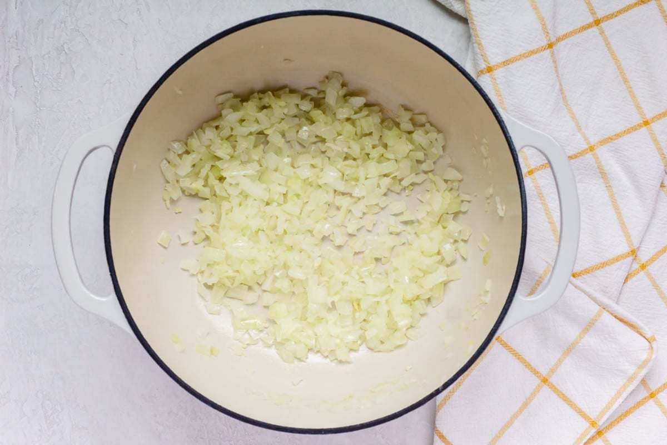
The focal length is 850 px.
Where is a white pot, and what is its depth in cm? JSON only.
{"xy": [260, 367], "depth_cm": 59.2}
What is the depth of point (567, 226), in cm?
51.0
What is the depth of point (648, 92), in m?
0.577
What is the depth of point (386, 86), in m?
0.591
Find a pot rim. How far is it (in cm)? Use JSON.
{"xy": [110, 253], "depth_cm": 51.7}
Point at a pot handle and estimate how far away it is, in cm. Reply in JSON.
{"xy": [567, 223], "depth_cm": 51.0}
